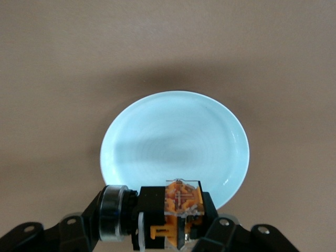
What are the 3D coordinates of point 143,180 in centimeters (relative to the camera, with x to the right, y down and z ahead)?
(-3.5, 7.5, 28.4)

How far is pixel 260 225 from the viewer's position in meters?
0.11

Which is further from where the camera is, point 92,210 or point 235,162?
point 235,162

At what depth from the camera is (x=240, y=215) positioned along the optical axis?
31.4cm

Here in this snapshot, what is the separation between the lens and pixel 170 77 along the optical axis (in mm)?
241

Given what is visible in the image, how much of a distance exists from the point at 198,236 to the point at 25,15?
26.5 cm

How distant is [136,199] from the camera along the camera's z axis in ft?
0.42

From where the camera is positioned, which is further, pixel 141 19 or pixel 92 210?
pixel 141 19

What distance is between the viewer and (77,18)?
215mm

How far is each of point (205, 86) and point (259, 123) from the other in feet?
0.29

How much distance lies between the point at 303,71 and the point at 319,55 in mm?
24

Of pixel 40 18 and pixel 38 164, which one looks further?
pixel 38 164

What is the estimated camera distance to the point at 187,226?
0.390ft

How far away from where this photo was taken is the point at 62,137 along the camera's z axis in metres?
0.26

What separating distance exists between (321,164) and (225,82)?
0.19m

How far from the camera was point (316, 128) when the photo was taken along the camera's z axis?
270 mm

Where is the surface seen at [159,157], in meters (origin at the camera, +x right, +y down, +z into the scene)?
(-0.013, 0.041, 0.273)
